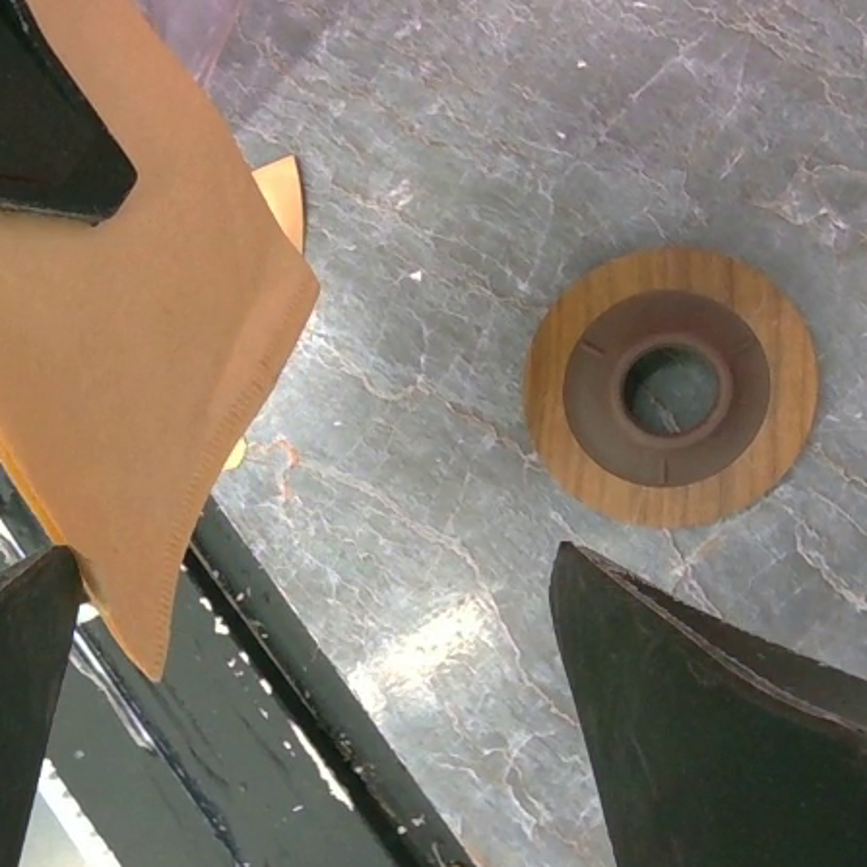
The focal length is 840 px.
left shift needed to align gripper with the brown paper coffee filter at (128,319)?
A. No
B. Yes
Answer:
B.
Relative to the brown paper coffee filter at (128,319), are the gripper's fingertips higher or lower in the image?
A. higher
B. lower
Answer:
B.
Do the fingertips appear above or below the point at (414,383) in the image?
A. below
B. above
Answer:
A.
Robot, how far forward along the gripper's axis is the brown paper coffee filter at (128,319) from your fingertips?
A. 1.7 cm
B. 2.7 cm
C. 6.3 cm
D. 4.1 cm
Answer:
D.
